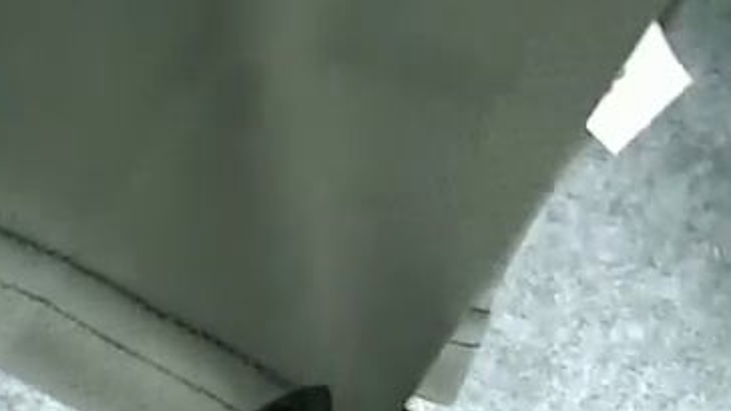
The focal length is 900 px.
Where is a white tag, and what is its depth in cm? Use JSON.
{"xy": [655, 77], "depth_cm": 16.6}
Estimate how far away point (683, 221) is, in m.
0.181
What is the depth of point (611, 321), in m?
0.187
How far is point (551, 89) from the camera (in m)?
0.139
